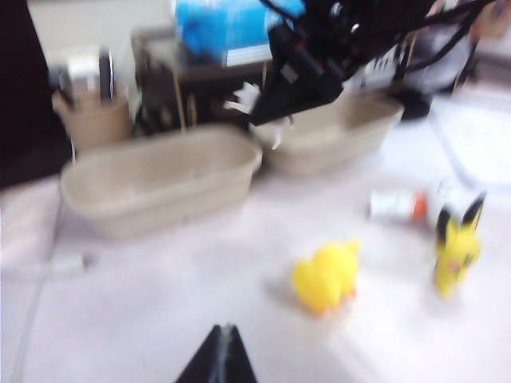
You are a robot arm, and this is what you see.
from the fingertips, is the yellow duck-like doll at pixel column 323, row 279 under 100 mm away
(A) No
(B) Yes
(A) No
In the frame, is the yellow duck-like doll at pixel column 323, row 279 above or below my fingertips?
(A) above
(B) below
(A) above
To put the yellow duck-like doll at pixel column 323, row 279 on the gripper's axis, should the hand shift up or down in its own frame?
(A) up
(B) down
(B) down
